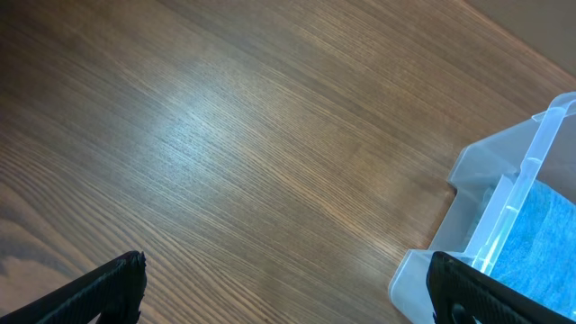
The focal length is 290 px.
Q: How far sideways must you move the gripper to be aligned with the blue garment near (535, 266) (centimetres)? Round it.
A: right 26
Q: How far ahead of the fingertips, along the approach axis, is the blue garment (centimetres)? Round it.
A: 16
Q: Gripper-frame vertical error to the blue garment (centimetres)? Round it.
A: down 16
